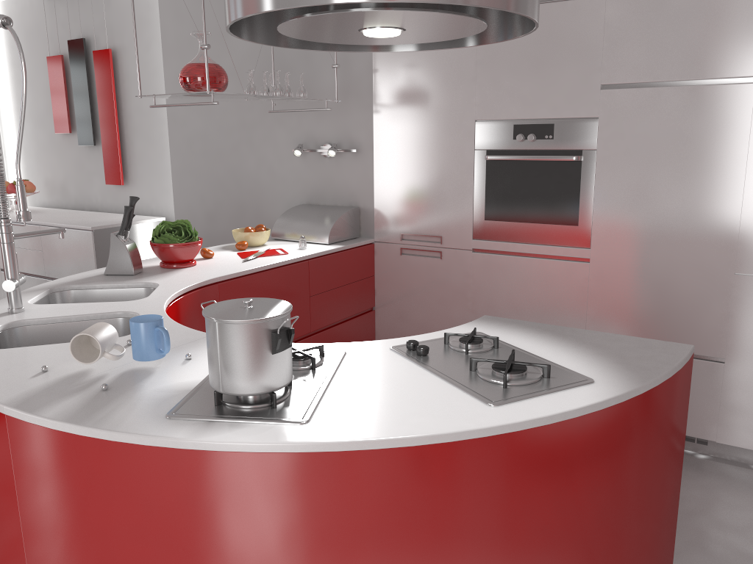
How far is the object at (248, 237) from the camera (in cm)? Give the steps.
Opposite edges: (232, 234), (270, 236)
Actual size: about 20.1 cm
Size in the image = sqrt((270 - 232)^2 + (236 - 234)^2) = 38 px
Focal length: about 650 px
Depth = focal length * actual size / size in the image = 650 * 20.1 / 38 = 343.8 cm
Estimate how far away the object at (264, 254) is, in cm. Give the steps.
Opposite edges: (238, 255), (286, 250)
Actual size: about 23.7 cm
Size in the image = sqrt((286 - 238)^2 + (255 - 250)^2) = 48 px
Depth = focal length * actual size / size in the image = 650 * 23.7 / 48 = 320.9 cm
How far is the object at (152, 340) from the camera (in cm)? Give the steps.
Opposite edges: (149, 314), (149, 361)
Actual size: about 11.8 cm
Size in the image = 361 - 314 = 47 px
Depth = focal length * actual size / size in the image = 650 * 11.8 / 47 = 163.2 cm
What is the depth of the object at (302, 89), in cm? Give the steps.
Opposite edges: (302, 73), (301, 98)
Actual size: about 13.2 cm
Size in the image = sqrt((302 - 301)^2 + (98 - 73)^2) = 25 px
Depth = focal length * actual size / size in the image = 650 * 13.2 / 25 = 343.2 cm
